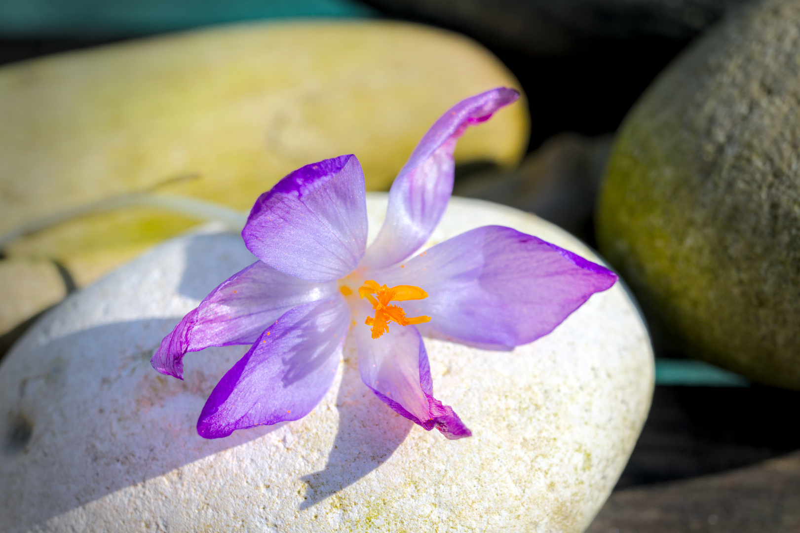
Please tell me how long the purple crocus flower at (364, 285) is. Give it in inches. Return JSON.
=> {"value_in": 2.6}
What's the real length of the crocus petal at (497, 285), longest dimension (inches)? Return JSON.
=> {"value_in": 1.4}
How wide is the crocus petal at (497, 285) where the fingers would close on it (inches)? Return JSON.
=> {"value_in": 0.7}
